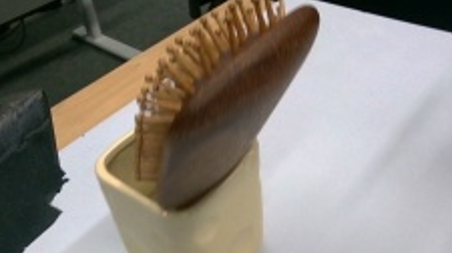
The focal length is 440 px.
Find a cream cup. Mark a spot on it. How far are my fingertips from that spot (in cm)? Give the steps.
Where the fingertips would meet: at (262, 103), depth ≈ 10.8 cm
Cream cup: at (183, 229), depth ≈ 24.1 cm
Forward = object depth - fingertip depth = 24.1 - 10.8 = 13.3 cm
Right of the fingertips ≈ -3.8 cm
Down from the fingertips ≈ 6.4 cm
Straight-line distance = sqrt(forward^2 + right^2 + down^2) = sqrt(13.3^2 + (-3.8)^2 + 6.4^2) = 15.2 cm
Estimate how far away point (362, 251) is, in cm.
33.4
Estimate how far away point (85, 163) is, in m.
0.429
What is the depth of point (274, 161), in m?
0.412
